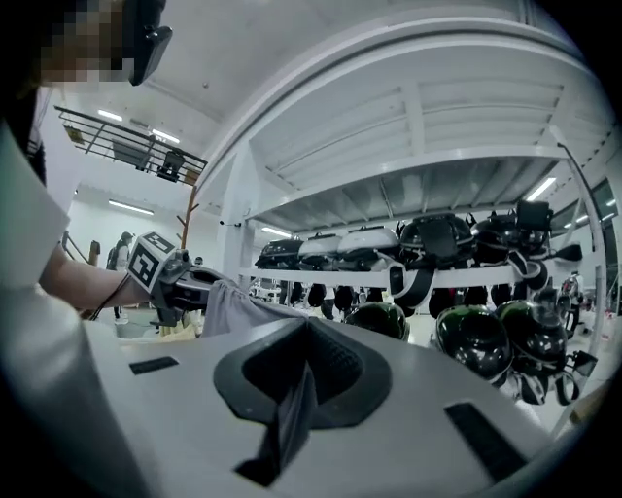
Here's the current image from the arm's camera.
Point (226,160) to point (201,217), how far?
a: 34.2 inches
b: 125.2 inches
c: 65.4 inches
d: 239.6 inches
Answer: b
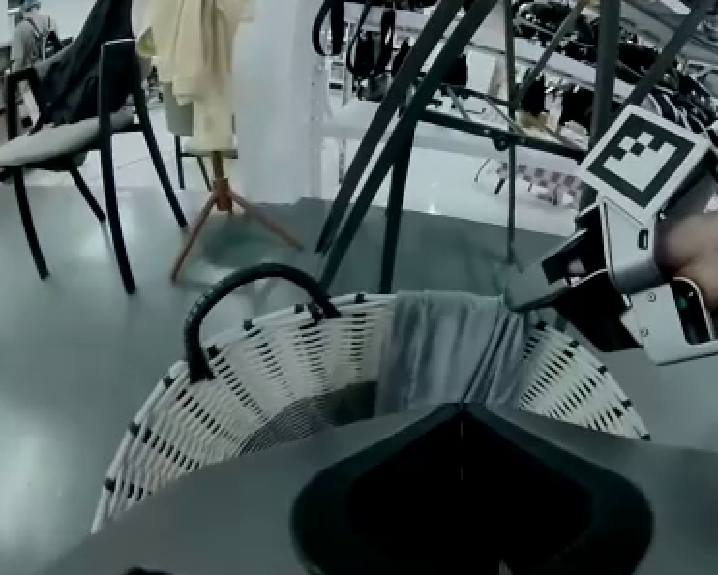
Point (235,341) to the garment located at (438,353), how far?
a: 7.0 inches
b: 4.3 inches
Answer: a
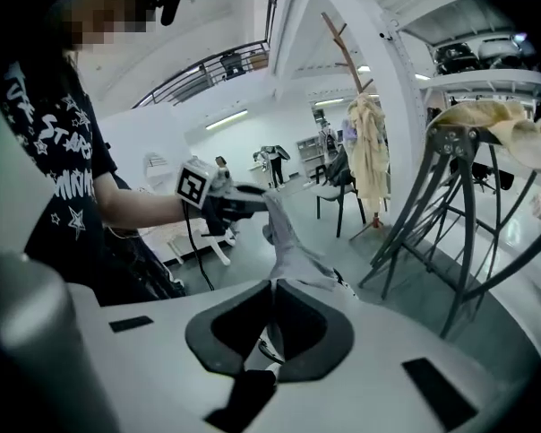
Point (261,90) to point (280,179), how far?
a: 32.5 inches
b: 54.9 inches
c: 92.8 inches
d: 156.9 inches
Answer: c
